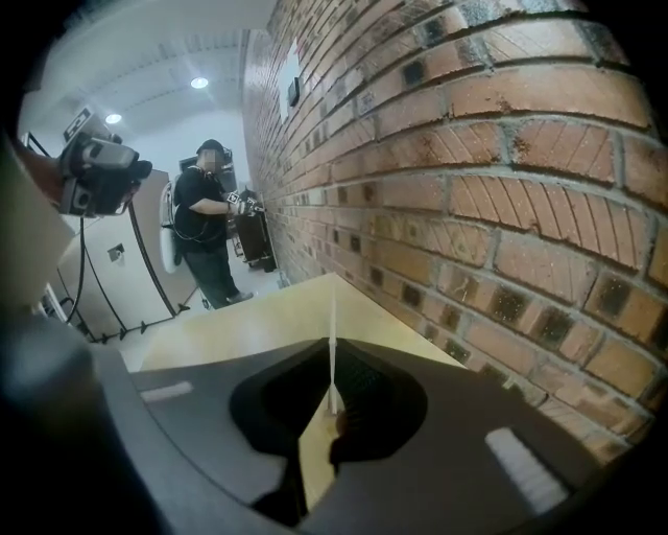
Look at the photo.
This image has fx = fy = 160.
Pixel column 275, row 305 — depth (cm)? Digits only.
Answer:
40.5
Which would the camera see as farther away: pixel column 363, row 285 or pixel column 429, row 299?
Answer:
pixel column 363, row 285
Check which of pixel column 394, row 328 and pixel column 440, row 331 is farther from the camera.
Answer:
pixel column 394, row 328
